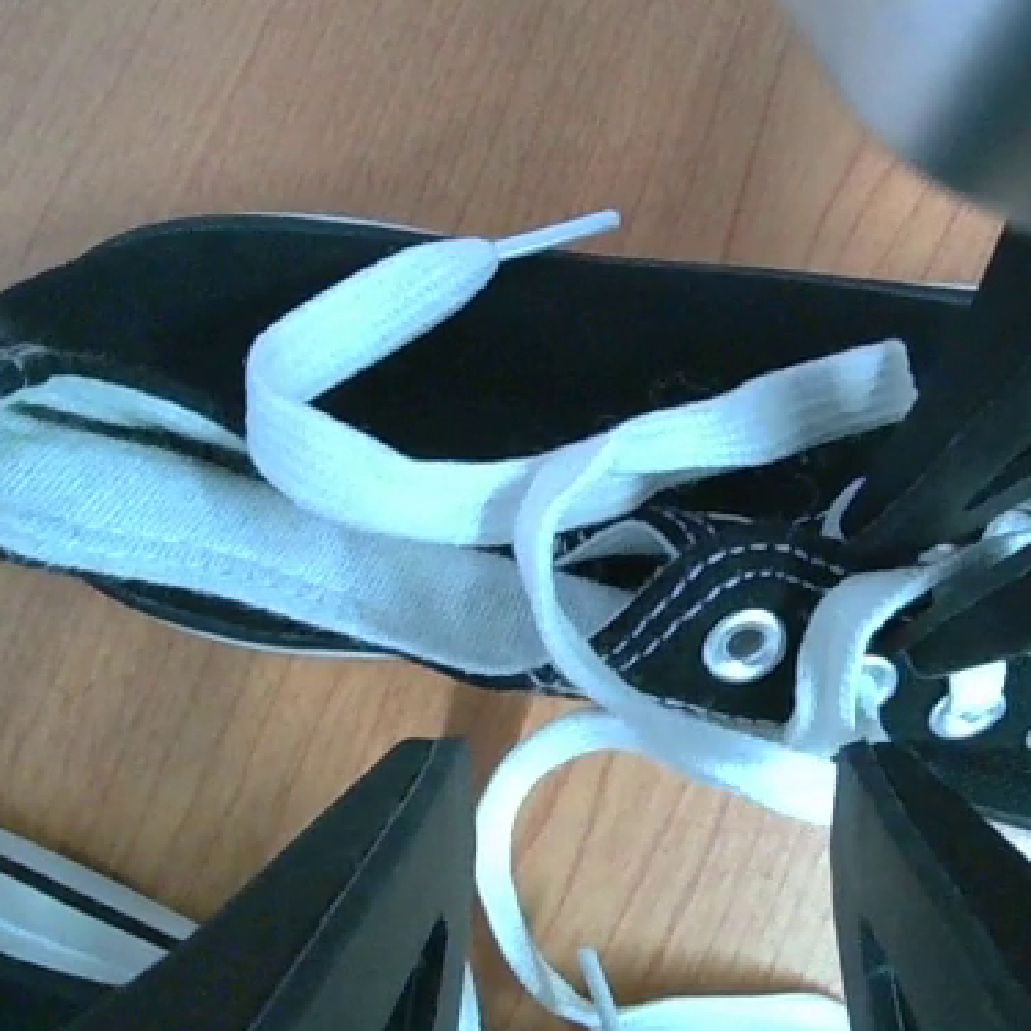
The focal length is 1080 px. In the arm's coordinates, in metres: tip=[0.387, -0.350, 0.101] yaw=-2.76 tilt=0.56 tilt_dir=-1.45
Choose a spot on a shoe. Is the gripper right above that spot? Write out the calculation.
Shoe: at (520, 466)
Spot straight below the gripper: (626, 758)
Error right in the picture ≈ -0.012 m
Error up in the picture ≈ 0.032 m
Picture right, in the arm's axes = (cos(yaw), sin(yaw)) = (cos(-2.76), sin(-2.76)) = (-0.928, -0.372)
Picture up, in the arm's axes = (-sin(yaw), cos(yaw)) = (0.372, -0.928)
Move = error right · picture right + error up · picture up = -0.012 · (-0.928, -0.372) + 0.032 · (0.372, -0.928) = (0.023, -0.025) m
Goal = tip + move = (0.387, -0.350) + (0.023, -0.025) = (0.410, -0.375) m
Distance to move = √(0.023² + (-0.025)²) = 0.034 m
Lined up (within 0.02 m)? 0.034 ≥ 0.02, so no
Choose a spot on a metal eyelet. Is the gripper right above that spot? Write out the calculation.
Metal eyelet: at (746, 644)
Spot straight below the gripper: (626, 758)
Error right in the picture ≈ 0.014 m
Error up in the picture ≈ 0.011 m
Picture right, in the arm's axes = (cos(yaw), sin(yaw)) = (cos(-2.76), sin(-2.76)) = (-0.928, -0.372)
Picture up, in the arm's axes = (-sin(yaw), cos(yaw)) = (0.372, -0.928)
Move = error right · picture right + error up · picture up = 0.014 · (-0.928, -0.372) + 0.011 · (0.372, -0.928) = (-0.009, -0.015) m
Goal = tip + move = (0.387, -0.350) + (-0.009, -0.015) = (0.378, -0.365) m
Distance to move = √((-0.009)² + (-0.015)²) = 0.017 m
Lined up (within 0.02 m)? 0.017 < 0.02, so yes
